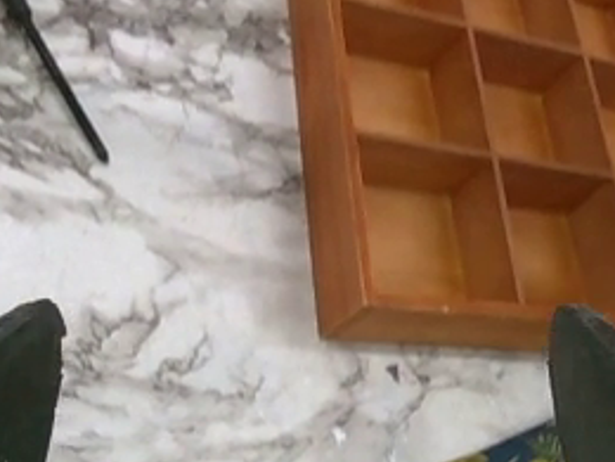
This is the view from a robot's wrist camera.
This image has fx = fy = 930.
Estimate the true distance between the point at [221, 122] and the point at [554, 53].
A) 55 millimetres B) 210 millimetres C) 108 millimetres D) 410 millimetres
B) 210 millimetres
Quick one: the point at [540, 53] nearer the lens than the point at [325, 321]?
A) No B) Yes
A) No
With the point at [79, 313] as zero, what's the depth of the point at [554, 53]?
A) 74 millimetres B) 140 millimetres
B) 140 millimetres
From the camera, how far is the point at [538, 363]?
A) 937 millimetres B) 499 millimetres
B) 499 millimetres
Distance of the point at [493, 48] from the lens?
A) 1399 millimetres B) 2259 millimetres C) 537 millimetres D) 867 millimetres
C) 537 millimetres
